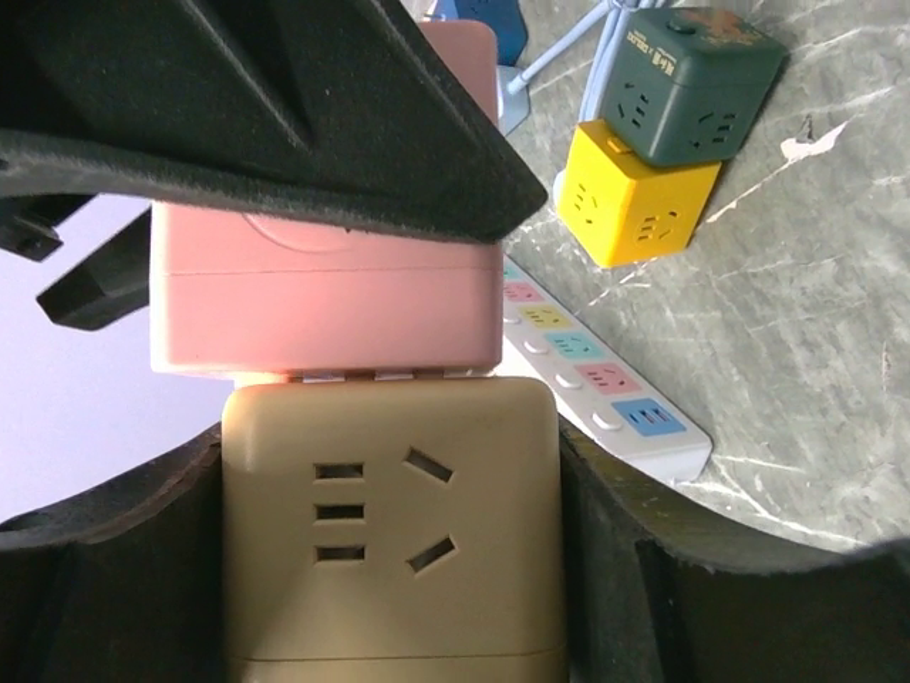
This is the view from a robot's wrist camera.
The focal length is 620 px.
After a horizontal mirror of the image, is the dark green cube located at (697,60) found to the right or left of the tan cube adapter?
left
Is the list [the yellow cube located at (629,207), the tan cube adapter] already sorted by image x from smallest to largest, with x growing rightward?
no
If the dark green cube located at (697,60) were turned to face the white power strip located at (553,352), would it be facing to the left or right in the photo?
left
